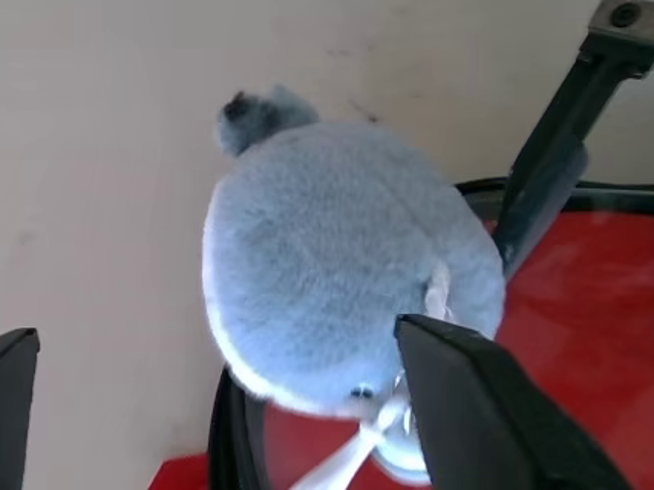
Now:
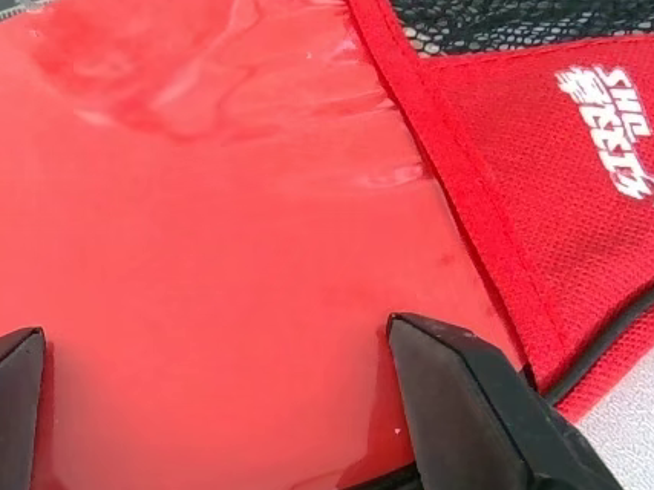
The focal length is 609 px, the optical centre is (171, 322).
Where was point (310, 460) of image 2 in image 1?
out of view
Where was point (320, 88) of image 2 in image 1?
out of view
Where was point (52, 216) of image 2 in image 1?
hidden
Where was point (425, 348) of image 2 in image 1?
on the gripper
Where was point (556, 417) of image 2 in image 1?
on the gripper
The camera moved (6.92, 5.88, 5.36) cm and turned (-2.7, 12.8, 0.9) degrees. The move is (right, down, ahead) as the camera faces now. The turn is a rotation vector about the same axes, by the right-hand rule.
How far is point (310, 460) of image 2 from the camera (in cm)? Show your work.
In image 1: out of view, so can't triangulate
Estimated depth ≈ 11.9 cm
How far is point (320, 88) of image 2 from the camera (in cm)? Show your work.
In image 1: out of view, so can't triangulate
Estimated depth ≈ 15.9 cm
